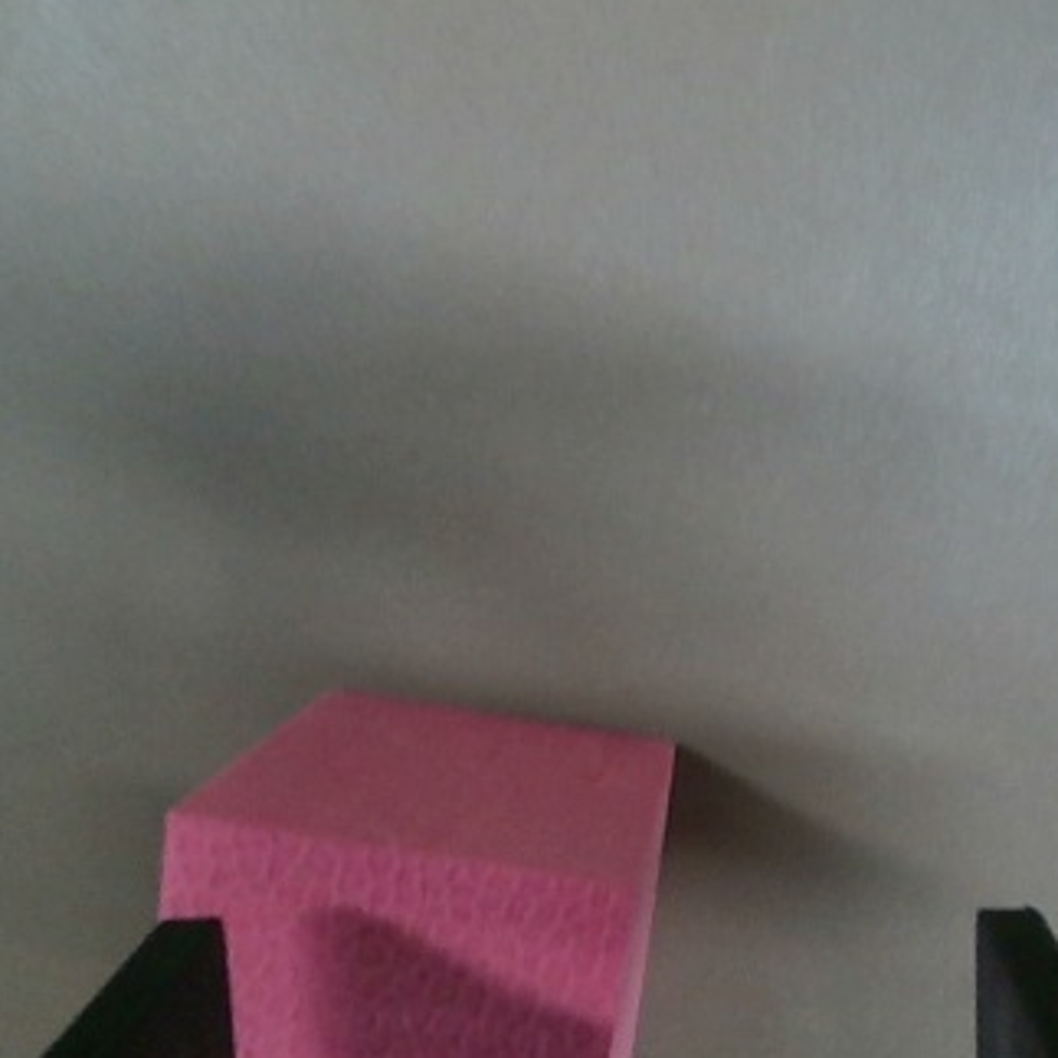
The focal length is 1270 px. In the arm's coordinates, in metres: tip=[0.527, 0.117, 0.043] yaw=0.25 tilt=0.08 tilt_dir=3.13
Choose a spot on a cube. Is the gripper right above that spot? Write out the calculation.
Cube: pixel (424, 990)
Going straight down, the gripper lands at: (605, 928)
Error right in the picture: about -0.022 m
Error up in the picture: about -0.005 m
Picture right, in the arm's axes = (cos(yaw), sin(yaw)) = (cos(0.25), sin(0.25)) = (0.969, 0.247)
Picture up, in the arm's axes = (-sin(yaw), cos(yaw)) = (-0.247, 0.969)
Move = error right * picture right + error up * picture up = -0.022 * (0.969, 0.247) + (-0.005) * (-0.247, 0.969) = (-0.020, -0.010) m
Goal = tip + move = (0.527, 0.117) + (-0.020, -0.010) = (0.507, 0.107) m
Distance to move = sqrt((-0.020)^2 + (-0.010)^2) = 0.022 m
Lined up (within 0.02 m)? 0.022 >= 0.02, so no
